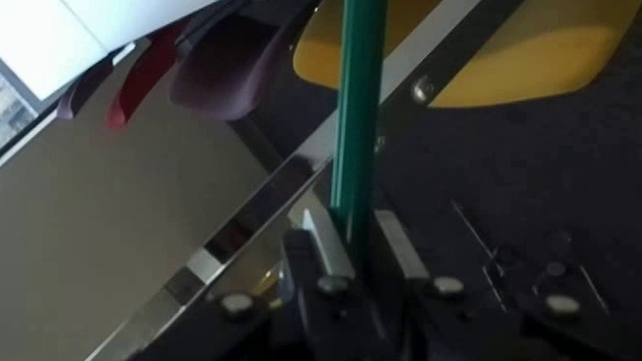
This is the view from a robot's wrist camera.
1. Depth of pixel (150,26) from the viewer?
~142cm
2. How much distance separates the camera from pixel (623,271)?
~257cm
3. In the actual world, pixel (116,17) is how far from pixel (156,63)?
~77cm
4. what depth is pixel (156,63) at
~228cm
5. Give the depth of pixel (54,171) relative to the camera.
~378cm
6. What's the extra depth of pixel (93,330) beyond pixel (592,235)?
~137cm
